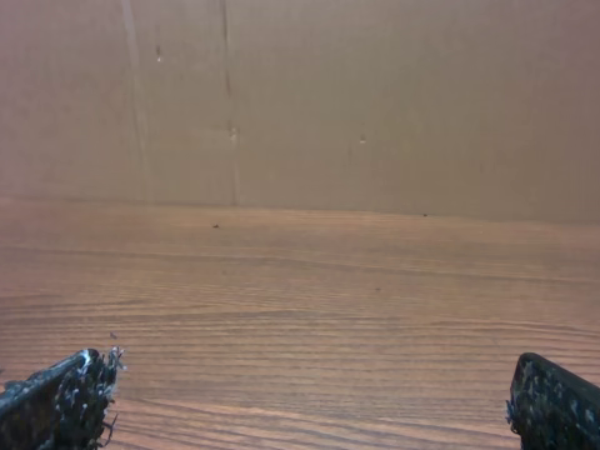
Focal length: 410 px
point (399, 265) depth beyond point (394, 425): 7.7 inches.
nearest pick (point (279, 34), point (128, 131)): Point (279, 34).
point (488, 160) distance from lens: 22.7 inches.
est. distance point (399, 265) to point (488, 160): 9.0 inches.
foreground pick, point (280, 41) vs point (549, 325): Point (549, 325).
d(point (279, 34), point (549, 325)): 18.7 inches.
